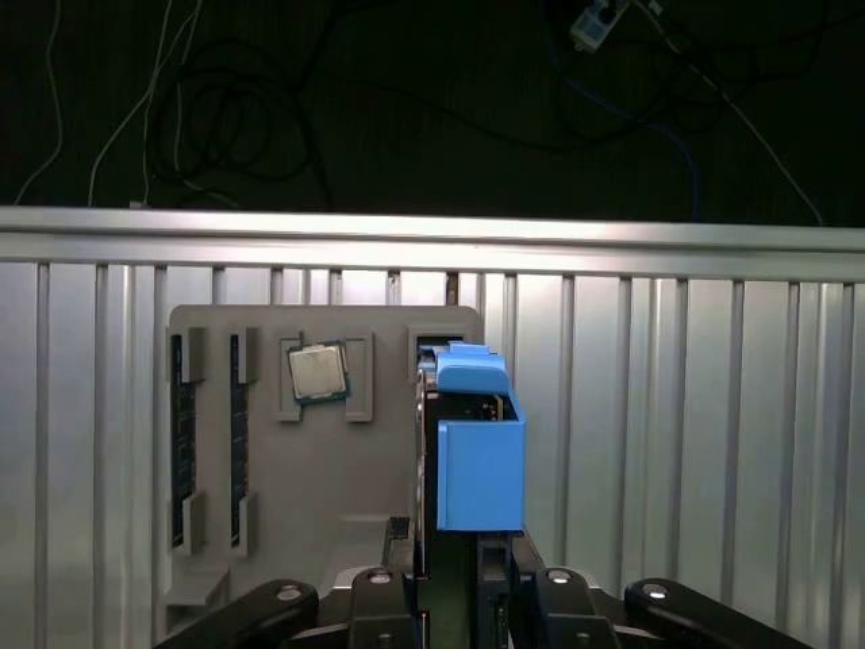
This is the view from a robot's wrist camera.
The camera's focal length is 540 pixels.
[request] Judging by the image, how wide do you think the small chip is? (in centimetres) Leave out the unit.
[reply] 3.5
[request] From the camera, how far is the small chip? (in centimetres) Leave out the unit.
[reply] 34.3
